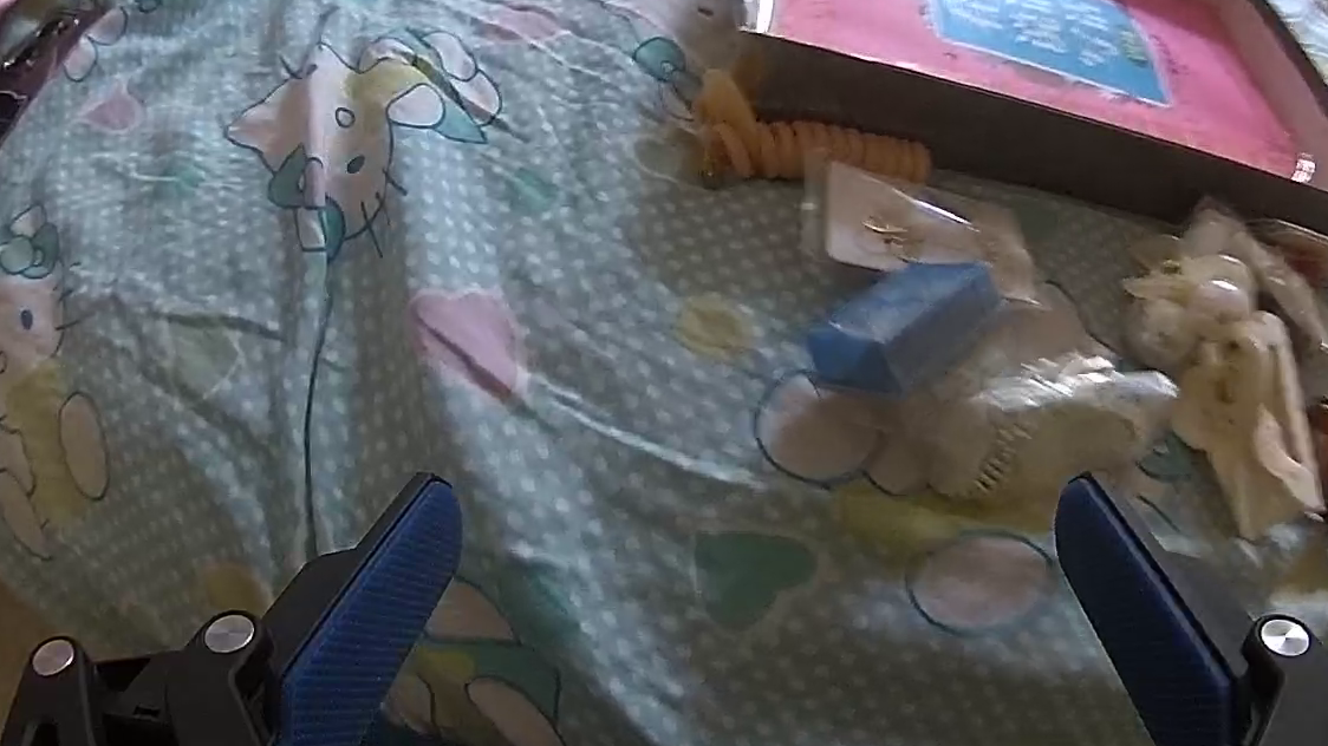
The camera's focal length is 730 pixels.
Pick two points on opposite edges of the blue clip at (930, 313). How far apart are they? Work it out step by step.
True size ≈ 4.8 cm
Edge pixels: (826, 385), (991, 272)
Size in the image = √((991 − 826)² + (385 − 272)²) = 200 px
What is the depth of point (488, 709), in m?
0.146
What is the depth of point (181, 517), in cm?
14.6
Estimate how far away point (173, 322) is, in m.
0.164
